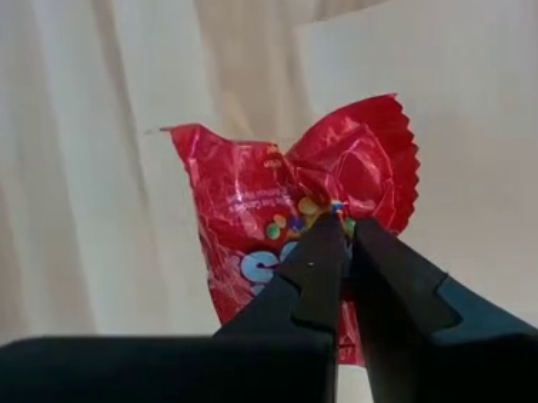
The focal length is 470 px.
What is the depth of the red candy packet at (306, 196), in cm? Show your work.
True size ≈ 5.5 cm
Opposite edges: (199, 224), (417, 168)
Apparent size = √((417 − 199)² + (224 − 168)²) = 225 px
Depth = focal length × true size ÷ apparent size = 470 × 5.5 ÷ 225 = 11.5 cm
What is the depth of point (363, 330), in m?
0.093
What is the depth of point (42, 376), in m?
0.033
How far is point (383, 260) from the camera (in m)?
0.082
